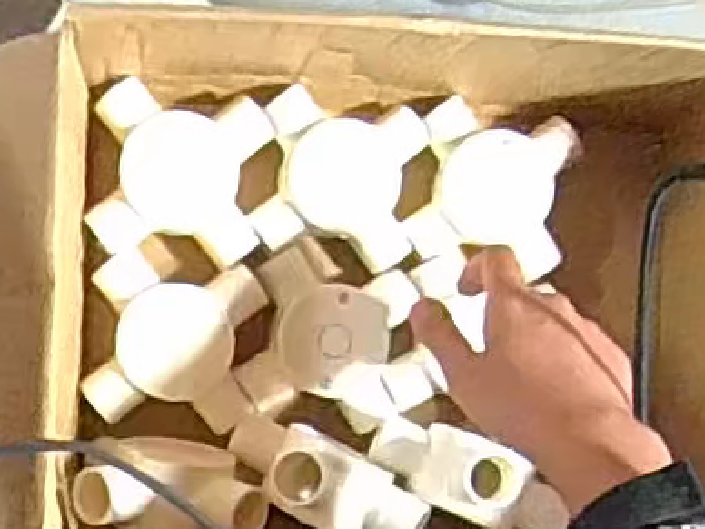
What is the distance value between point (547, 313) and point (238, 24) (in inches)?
7.85

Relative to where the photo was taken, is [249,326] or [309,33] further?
[249,326]

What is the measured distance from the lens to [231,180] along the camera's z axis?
25.04 inches

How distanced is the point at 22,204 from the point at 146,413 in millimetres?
157

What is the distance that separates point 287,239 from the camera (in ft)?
2.098

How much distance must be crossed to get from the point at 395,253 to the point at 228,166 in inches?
4.31

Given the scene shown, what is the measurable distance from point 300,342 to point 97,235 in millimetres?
129

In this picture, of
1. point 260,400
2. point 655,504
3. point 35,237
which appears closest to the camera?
point 655,504

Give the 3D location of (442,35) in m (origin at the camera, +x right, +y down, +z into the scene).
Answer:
(0.044, -0.110, 0.554)

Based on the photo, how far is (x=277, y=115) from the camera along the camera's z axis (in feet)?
2.108

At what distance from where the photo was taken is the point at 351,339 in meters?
0.640

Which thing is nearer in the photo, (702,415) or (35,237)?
(35,237)

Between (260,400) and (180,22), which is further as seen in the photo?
(260,400)

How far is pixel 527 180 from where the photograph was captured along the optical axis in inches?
26.12

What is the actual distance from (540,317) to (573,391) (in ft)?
0.155

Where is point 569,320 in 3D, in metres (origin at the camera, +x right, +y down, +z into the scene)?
(0.102, 0.027, 0.524)

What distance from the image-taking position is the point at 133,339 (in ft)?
1.997

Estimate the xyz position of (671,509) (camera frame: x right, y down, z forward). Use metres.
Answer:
(0.121, 0.093, 0.417)

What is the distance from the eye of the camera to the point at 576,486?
0.467 meters

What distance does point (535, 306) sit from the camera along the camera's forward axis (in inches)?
20.64

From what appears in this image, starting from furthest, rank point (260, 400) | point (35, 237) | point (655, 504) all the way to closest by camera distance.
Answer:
1. point (260, 400)
2. point (35, 237)
3. point (655, 504)

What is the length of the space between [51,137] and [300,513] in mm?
229

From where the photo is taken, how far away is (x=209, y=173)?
2.071 feet
